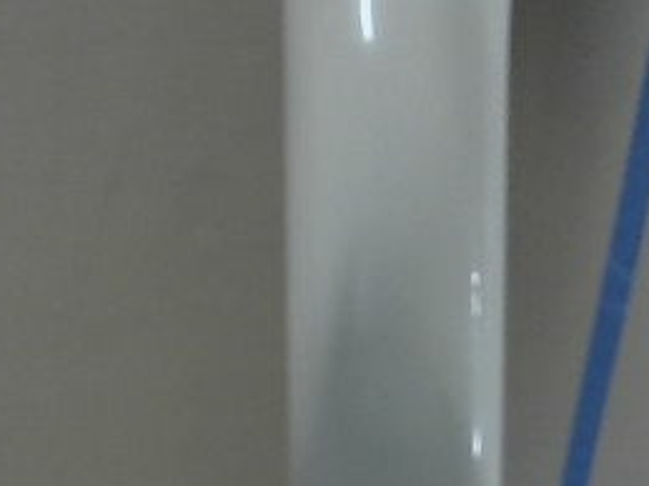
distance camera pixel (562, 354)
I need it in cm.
34.1 cm.
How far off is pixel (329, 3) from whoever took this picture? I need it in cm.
10.7 cm.
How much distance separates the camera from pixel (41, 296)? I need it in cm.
28.5 cm.
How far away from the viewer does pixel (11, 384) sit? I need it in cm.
29.6 cm.
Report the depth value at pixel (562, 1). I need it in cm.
28.2 cm.
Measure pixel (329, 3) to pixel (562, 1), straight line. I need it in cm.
18.7 cm.
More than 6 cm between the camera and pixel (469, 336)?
Yes.
